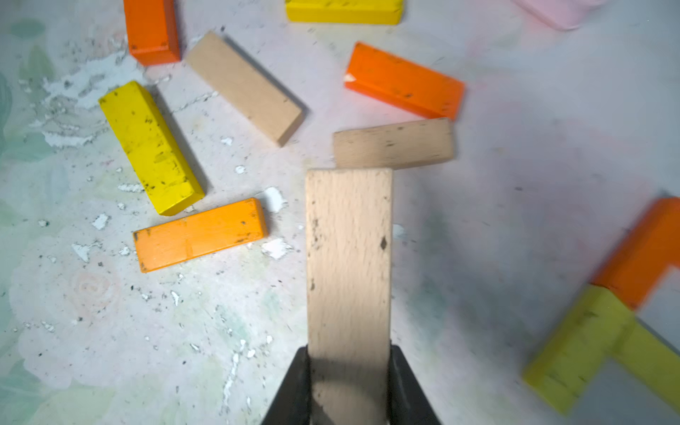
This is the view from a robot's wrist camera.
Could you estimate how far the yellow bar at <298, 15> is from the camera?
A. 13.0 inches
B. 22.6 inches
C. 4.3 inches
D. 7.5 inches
D
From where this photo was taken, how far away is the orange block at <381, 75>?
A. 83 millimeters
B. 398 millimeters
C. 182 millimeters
C
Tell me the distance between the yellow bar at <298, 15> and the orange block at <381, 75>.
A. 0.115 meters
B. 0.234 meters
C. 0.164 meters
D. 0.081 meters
D
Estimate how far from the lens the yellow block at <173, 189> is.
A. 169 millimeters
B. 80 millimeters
A
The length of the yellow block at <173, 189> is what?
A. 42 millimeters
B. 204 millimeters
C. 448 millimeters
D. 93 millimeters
D
